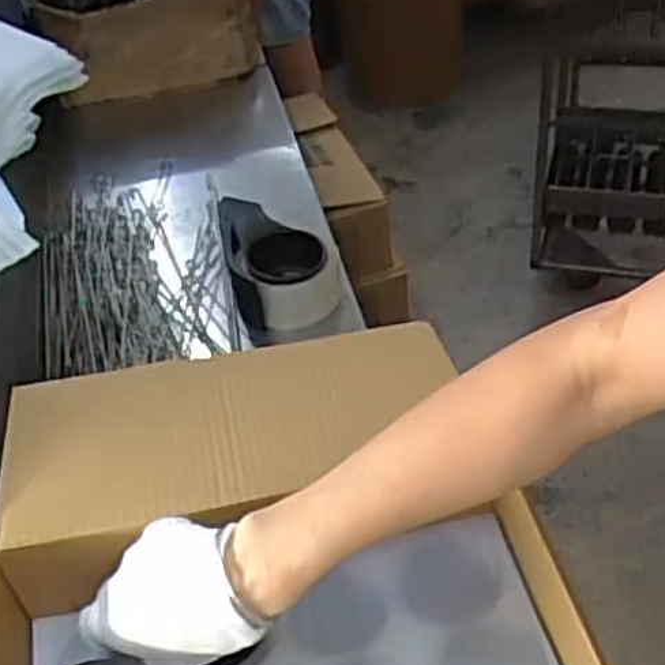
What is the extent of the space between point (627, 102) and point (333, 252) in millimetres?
1887

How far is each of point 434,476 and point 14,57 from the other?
70.2 cm

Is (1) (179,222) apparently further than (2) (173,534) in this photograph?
Yes

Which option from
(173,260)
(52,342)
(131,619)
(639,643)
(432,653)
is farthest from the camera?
(639,643)

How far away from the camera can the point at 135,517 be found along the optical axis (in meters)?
0.53

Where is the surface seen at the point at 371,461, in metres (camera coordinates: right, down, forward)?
(0.021, 0.068, 0.450)

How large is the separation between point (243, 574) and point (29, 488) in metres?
0.17

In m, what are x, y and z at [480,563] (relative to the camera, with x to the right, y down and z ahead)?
(0.098, 0.154, 0.559)

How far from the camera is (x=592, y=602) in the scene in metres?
1.43

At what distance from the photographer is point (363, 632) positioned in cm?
53.9

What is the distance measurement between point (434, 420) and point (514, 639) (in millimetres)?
180

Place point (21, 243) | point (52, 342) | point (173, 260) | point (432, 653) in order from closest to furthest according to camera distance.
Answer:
point (432, 653)
point (21, 243)
point (52, 342)
point (173, 260)

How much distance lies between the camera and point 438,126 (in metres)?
2.69

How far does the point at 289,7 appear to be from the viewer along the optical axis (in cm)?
186.0

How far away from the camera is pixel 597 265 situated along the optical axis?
1.93 m

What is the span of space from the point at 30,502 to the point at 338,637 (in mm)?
207

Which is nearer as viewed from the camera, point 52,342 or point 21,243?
point 21,243

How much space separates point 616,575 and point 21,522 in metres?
1.20

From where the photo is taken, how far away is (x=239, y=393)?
0.60 meters

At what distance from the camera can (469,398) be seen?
1.425 ft

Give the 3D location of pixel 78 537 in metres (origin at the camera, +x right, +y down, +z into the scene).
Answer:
(-0.151, 0.124, 0.526)

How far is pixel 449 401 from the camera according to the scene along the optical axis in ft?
1.45

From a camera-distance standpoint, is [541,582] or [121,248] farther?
[121,248]
